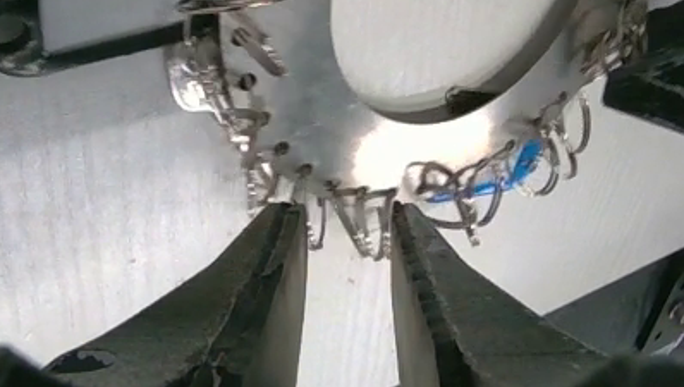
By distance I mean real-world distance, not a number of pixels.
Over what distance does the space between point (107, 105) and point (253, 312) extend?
0.086 meters

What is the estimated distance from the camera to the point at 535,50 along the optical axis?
0.230 m

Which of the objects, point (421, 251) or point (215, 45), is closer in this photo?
point (421, 251)

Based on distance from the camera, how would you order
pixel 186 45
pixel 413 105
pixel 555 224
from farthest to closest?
pixel 555 224, pixel 413 105, pixel 186 45

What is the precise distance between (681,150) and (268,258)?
279 millimetres

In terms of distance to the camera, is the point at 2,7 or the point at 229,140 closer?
the point at 2,7

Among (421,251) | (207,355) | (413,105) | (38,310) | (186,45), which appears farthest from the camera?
(413,105)

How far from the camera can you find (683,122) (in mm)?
220

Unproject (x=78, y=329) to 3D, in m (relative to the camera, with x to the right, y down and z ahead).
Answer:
(-0.066, 0.034, 0.192)

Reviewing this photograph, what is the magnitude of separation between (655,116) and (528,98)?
0.038 meters

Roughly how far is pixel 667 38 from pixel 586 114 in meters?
0.062

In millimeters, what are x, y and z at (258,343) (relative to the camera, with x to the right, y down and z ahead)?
(-9, 16, 82)

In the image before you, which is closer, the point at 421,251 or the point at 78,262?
the point at 421,251

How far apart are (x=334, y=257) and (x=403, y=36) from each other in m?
0.073

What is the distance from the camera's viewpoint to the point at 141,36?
0.154 meters

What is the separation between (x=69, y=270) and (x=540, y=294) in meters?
0.218

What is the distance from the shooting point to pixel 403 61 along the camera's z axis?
0.202 meters

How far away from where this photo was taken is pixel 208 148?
18.2 cm

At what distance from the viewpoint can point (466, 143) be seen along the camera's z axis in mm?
231

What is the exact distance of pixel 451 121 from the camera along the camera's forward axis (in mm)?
221

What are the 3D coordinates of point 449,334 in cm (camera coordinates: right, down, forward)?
(1.2, 1.5, 8.3)

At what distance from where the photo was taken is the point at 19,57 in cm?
13.9

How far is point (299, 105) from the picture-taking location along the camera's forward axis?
18.6cm
